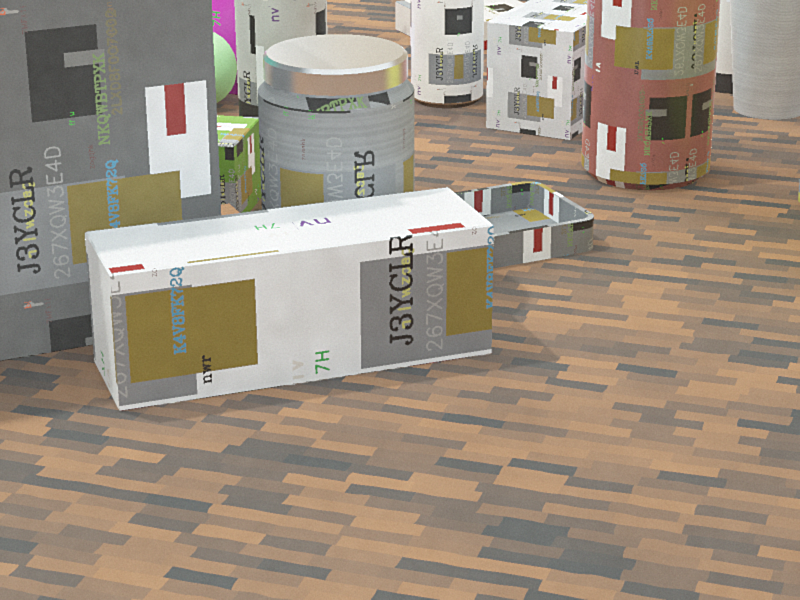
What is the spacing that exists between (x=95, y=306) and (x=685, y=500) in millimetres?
303

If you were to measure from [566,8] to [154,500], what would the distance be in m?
0.620

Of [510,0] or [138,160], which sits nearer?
[138,160]

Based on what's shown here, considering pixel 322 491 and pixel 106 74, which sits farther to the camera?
pixel 106 74

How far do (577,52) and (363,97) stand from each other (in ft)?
1.154

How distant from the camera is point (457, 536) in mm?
757

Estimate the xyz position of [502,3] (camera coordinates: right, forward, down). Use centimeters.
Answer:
(8.5, 152.8, -24.7)

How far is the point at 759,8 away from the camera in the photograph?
1.269 m

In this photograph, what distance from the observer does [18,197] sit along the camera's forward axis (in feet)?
2.937

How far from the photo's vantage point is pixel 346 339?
0.895 metres

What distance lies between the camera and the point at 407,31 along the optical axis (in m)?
1.527

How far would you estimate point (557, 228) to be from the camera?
1.046 metres

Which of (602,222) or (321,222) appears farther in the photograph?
(602,222)

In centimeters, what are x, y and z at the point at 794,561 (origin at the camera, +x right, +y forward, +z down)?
(15.9, 73.8, 10.5)

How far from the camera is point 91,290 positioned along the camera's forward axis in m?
0.898

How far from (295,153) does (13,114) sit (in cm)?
14.3

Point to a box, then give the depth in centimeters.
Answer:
(288,295), 87.6 centimeters

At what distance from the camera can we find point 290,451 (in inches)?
32.64
